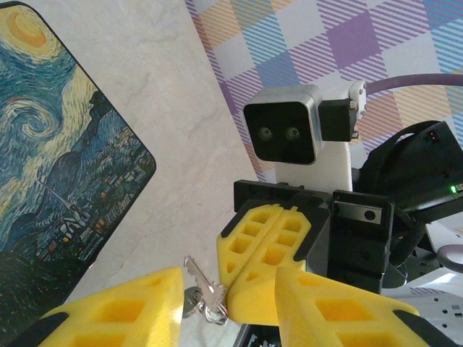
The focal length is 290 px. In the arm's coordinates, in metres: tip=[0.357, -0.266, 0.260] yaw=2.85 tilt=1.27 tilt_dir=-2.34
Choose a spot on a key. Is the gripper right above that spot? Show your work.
Key: pixel (214, 311)
Going straight down, the gripper lands at: (11, 313)
Offset right in the image ≈ 0.026 m
Offset up in the image ≈ -0.005 m
Image right, in the arm's axes = (cos(yaw), sin(yaw)) = (cos(2.85), sin(2.85)) = (-0.958, 0.287)
Image up, in the arm's axes = (-sin(yaw), cos(yaw)) = (-0.287, -0.958)
Move = offset right × image right + offset up × image up = 0.026 × (-0.958, 0.287) + (-0.005) × (-0.287, -0.958) = (-0.023, 0.012) m
Target = tip + move = (0.357, -0.266) + (-0.023, 0.012) = (0.334, -0.254) m
Length of the move = √((-0.023)² + 0.012²) = 0.026 m
Lined up (within 0.02 m)? 0.026 ≥ 0.02, so no
